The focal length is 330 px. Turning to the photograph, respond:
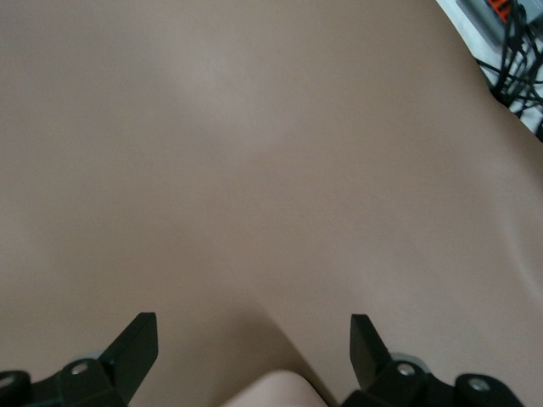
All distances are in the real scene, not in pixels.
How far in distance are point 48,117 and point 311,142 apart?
375 millimetres

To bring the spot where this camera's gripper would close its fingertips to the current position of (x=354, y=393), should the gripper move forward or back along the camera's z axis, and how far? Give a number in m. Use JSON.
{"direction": "back", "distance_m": 0.078}

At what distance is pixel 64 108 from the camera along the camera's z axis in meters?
0.462

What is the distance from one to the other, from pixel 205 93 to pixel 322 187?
21.1cm

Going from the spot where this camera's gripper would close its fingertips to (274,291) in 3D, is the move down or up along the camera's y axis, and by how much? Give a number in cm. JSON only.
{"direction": "down", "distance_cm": 5.7}

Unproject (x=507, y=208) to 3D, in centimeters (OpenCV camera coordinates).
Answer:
(33.0, 0.1, 46.1)

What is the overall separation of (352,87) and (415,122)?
3.96 inches

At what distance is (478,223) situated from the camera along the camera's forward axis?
0.462m

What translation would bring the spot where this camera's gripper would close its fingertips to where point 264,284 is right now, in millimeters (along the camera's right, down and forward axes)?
(-4, 47, 301)

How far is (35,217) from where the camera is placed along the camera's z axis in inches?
18.35

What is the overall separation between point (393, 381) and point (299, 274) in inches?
14.53

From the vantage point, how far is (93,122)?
46.2 cm

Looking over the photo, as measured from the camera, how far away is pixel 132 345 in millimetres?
126

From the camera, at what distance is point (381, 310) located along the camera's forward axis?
465 mm

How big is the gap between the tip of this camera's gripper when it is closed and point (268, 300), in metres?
0.310

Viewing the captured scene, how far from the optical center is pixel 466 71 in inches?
17.96

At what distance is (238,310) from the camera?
46.7cm

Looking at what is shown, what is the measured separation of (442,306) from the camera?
0.465 meters

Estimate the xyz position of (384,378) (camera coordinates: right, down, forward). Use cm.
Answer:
(3.4, 5.3, 10.0)

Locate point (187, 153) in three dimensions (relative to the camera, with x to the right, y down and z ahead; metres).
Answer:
(-0.121, -0.075, 0.462)

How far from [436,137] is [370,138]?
9.3 cm

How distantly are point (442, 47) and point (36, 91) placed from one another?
1.889 ft
